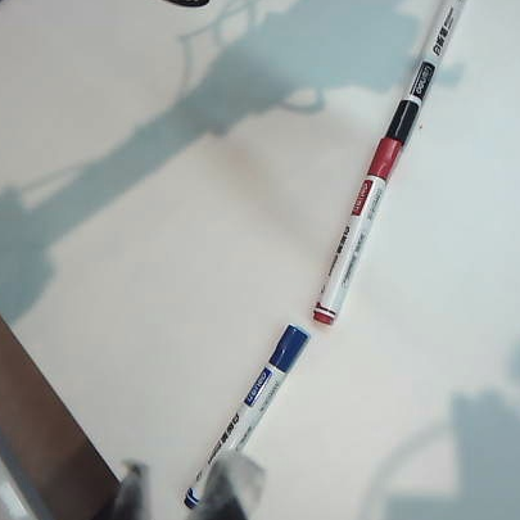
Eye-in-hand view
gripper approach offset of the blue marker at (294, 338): 26 cm
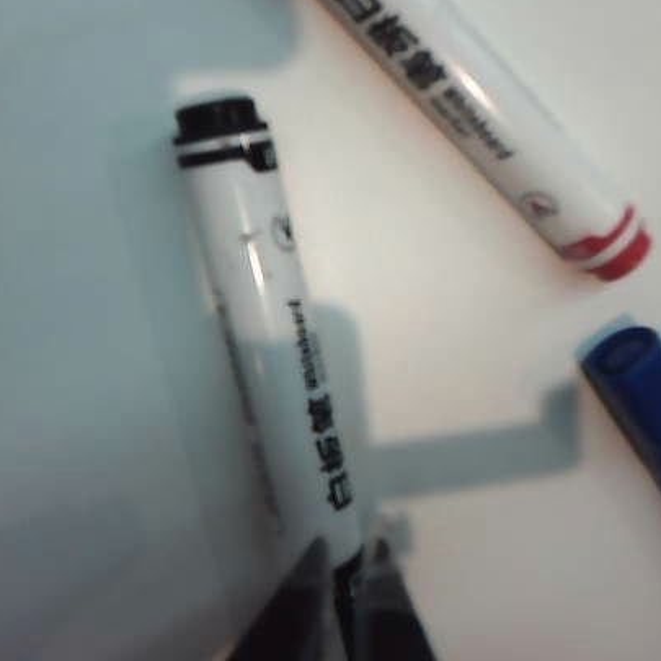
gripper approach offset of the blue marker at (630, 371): 5 cm
